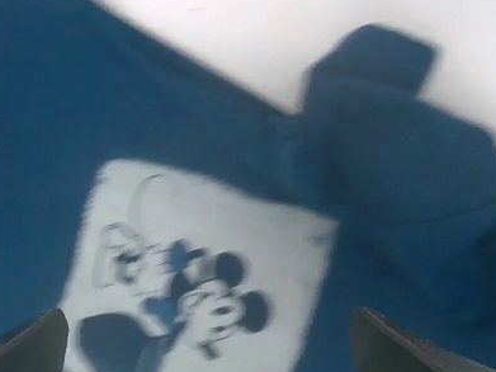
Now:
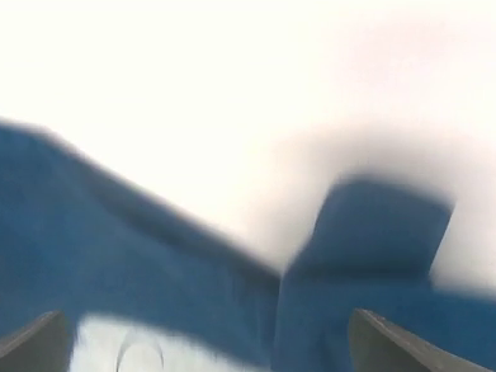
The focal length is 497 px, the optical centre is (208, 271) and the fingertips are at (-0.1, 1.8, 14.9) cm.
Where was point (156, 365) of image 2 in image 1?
[170, 200]
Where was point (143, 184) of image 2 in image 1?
[172, 39]
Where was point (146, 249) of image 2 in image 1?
[170, 96]
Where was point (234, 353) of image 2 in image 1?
[243, 187]
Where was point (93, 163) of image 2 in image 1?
[126, 17]
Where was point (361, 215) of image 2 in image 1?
[363, 56]
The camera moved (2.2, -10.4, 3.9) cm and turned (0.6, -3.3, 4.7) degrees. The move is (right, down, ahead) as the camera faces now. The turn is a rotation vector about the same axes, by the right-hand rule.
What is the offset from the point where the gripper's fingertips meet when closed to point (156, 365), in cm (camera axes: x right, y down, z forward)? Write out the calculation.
Match in image 1: (170, 200)
Lens distortion: small
Without the rotation = (170, 200) rotated by (-0.6, 3.3, -4.7) degrees = (193, 208)
Shift in y = 208 - 365 = -157 px
Pixels from centre = 208 - 271 = -63 px
Depth = (focal length * move down - pixels from centre * move ahead) / shift = (497 * (-10.4) - (-63) * 3.9) / (-157) = (-5168.8 - (-245.7)) / (-157) = -4923.1 / (-157) = 31.4 cm
Right of the camera = (x - centre x) * depth / focal length = (156 - 208) * 31.4 / 497 = -3.3 cm
Down from the camera = (y - centre y) * depth / focal length = (365 - 271) * 31.4 / 497 = 5.9 cm
From the fingertips = (right, down, depth) - fingertips = (-3.3, 5.9, 31.4) - (-0.1, 1.8, 14.9) = (-3.2, 4.1, 16.5) cm
Between the fingers? no
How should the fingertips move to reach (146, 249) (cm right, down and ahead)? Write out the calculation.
Match in image 1: (170, 96)
Lens distortion: small
Without the rotation = (170, 96) rotated by (-0.6, 3.3, -4.7) degrees = (185, 105)
Shift in y = 105 - 249 = -144 px
Pixels from centre = 105 - 271 = -166 px
Depth = (focal length * move down - pixels from centre * move ahead) / shift = (497 * (-10.4) - (-166) * 3.9) / (-144) = (-5168.8 - (-647.4)) / (-144) = -4521.4 / (-144) = 31.4 cm
Right of the camera = (x - centre x) * depth / focal length = (146 - 208) * 31.4 / 497 = -3.9 cm
Down from the camera = (y - centre y) * depth / focal length = (249 - 271) * 31.4 / 497 = -1.4 cm
From the fingertips = (right, down, depth) - fingertips = (-3.9, -1.4, 31.4) - (-0.1, 1.8, 14.9) = (-3.8, -3.2, 16.5) cm
Between the fingers? no
